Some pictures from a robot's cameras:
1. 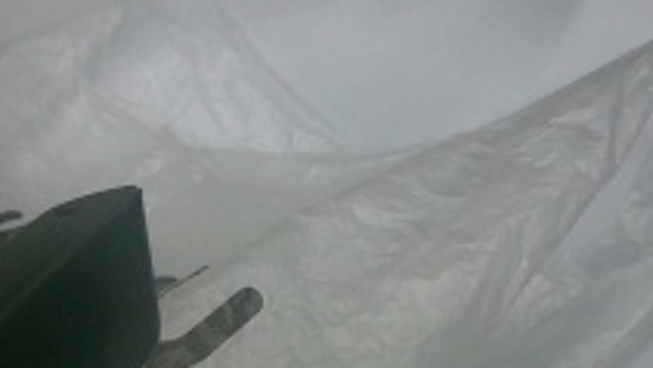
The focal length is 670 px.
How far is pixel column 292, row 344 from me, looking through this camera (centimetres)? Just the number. 21.4
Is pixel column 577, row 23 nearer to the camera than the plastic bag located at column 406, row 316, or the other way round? plastic bag located at column 406, row 316
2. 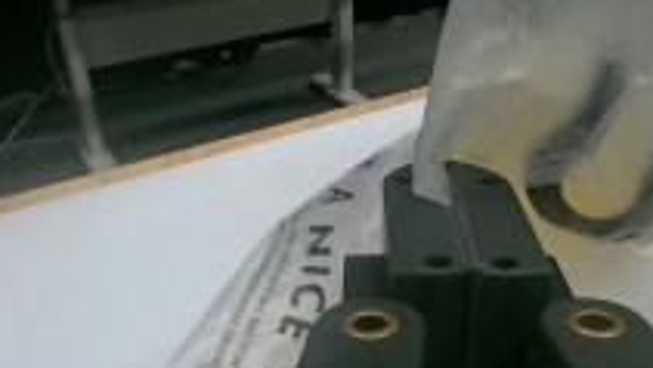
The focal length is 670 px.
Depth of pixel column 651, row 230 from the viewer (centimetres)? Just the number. 14.9
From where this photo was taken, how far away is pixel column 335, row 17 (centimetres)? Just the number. 199.2
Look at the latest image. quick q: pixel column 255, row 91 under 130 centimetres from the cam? No
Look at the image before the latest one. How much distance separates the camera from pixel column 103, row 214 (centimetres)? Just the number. 9.3
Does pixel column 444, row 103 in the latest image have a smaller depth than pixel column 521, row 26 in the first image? Yes
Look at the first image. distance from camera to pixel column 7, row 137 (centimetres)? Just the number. 27.7
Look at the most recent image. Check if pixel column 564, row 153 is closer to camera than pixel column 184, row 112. Yes
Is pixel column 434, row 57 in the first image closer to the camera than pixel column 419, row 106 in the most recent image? Yes
